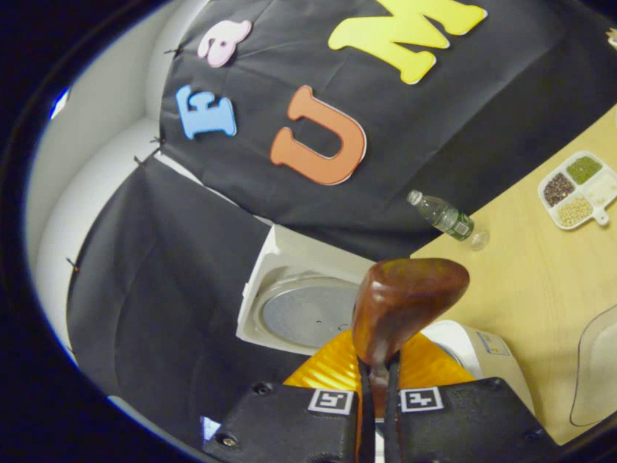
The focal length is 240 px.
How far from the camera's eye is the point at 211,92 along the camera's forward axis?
0.693 meters

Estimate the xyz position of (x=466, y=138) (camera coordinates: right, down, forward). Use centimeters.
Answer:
(38.6, -27.9, 45.8)

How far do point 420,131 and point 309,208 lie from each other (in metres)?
0.499

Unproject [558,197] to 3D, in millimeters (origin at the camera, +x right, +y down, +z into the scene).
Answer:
(458, -78, 246)

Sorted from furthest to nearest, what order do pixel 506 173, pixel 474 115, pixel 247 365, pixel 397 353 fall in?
pixel 247 365, pixel 506 173, pixel 474 115, pixel 397 353

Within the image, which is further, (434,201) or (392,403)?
(434,201)

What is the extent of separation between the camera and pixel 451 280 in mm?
62

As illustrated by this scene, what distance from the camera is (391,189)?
68.8cm

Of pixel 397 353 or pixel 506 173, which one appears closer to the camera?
pixel 397 353

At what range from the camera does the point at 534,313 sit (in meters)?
0.219

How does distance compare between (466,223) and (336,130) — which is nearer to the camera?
(466,223)

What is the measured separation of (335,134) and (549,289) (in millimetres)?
692

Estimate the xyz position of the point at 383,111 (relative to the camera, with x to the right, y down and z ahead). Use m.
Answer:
(0.181, -0.371, 0.537)

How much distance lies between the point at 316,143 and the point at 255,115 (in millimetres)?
254

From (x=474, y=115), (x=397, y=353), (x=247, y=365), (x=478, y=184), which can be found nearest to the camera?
(x=397, y=353)

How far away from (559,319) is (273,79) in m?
0.955

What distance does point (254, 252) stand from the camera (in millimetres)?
893

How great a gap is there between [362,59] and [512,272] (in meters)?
0.685

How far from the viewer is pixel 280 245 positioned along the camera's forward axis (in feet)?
0.702

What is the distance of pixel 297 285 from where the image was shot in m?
0.246

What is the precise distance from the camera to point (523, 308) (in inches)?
9.76

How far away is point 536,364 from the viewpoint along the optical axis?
0.157m

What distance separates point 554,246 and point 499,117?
1.258 ft
